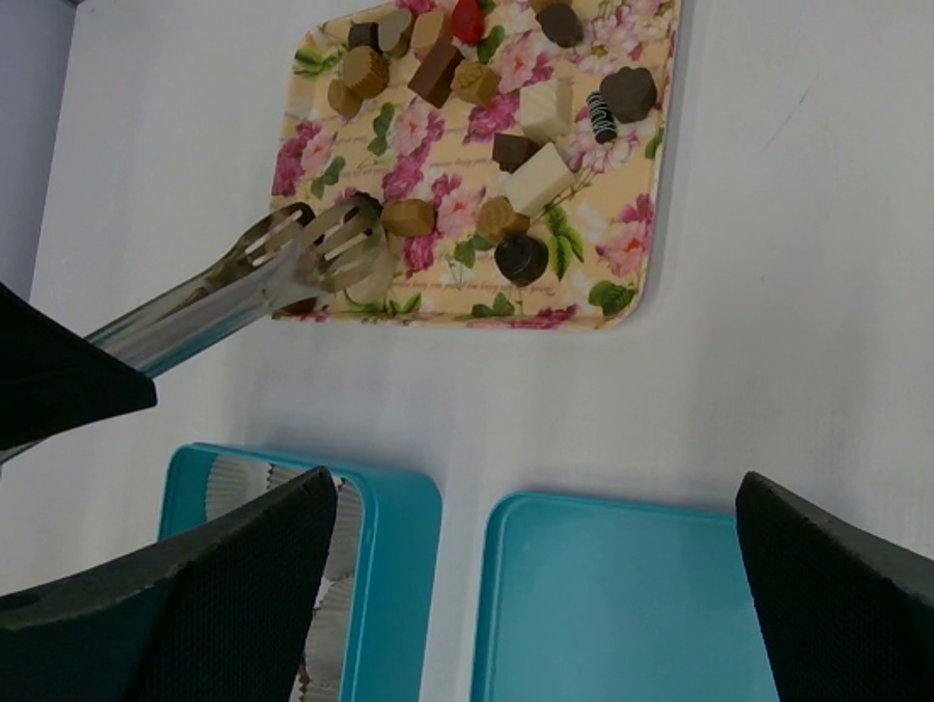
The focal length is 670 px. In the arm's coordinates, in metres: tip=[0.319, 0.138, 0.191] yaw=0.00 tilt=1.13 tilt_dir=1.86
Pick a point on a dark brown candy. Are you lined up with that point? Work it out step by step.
Dark brown candy: at (629, 92)
Where the gripper would land, going straight down: (743, 507)
Error right in the image: about -0.039 m
Error up in the image: about 0.203 m
Image right, in the arm's axes = (cos(yaw), sin(yaw)) = (cos(0.00), sin(0.00)) = (1.000, 0.000)
Image up, in the arm's axes = (-sin(yaw), cos(yaw)) = (0.000, 1.000)
Move = error right * image right + error up * image up = -0.039 * (1.000, 0.000) + 0.203 * (0.000, 1.000) = (-0.039, 0.203) m
Target = tip + move = (0.319, 0.138) + (-0.039, 0.203) = (0.280, 0.341) m
Length of the move = sqrt((-0.039)^2 + 0.203^2) = 0.207 m
Lined up (within 0.02 m)? 0.207 >= 0.02, so no
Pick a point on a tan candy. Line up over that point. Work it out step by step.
Tan candy: at (410, 220)
Where the gripper would land, going straight down: (743, 507)
Error right in the image: about -0.180 m
Error up in the image: about 0.170 m
Image right, in the arm's axes = (cos(yaw), sin(yaw)) = (cos(0.00), sin(0.00)) = (1.000, 0.000)
Image up, in the arm's axes = (-sin(yaw), cos(yaw)) = (0.000, 1.000)
Move = error right * image right + error up * image up = -0.180 * (1.000, 0.000) + 0.170 * (0.000, 1.000) = (-0.180, 0.170) m
Target = tip + move = (0.319, 0.138) + (-0.180, 0.170) = (0.139, 0.308) m
Length of the move = sqrt((-0.180)^2 + 0.170^2) = 0.248 m
Lined up before moving (within 0.02 m)? 0.248 >= 0.02, so no
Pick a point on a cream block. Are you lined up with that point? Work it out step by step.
Cream block: at (545, 177)
Where the gripper would land, going straight down: (743, 507)
Error right in the image: about -0.086 m
Error up in the image: about 0.170 m
Image right, in the arm's axes = (cos(yaw), sin(yaw)) = (cos(0.00), sin(0.00)) = (1.000, 0.000)
Image up, in the arm's axes = (-sin(yaw), cos(yaw)) = (0.000, 1.000)
Move = error right * image right + error up * image up = -0.086 * (1.000, 0.000) + 0.170 * (0.000, 1.000) = (-0.086, 0.170) m
Target = tip + move = (0.319, 0.138) + (-0.086, 0.170) = (0.233, 0.308) m
Length of the move = sqrt((-0.086)^2 + 0.170^2) = 0.191 m
Lined up (within 0.02 m)? 0.191 >= 0.02, so no
